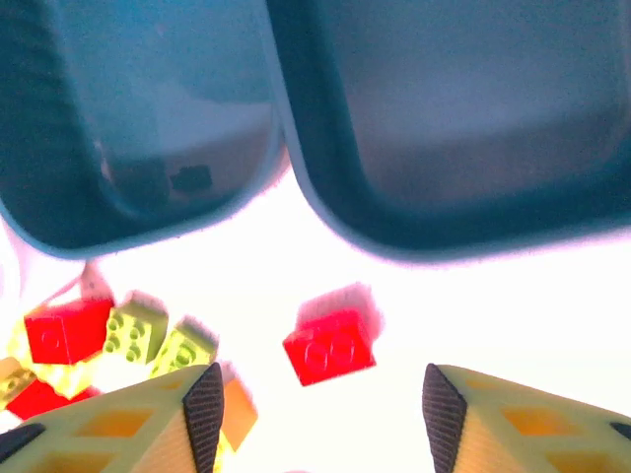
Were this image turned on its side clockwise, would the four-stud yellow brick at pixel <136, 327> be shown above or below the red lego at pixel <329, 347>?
Above.
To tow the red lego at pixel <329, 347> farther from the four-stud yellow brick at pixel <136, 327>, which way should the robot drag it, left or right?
Right.
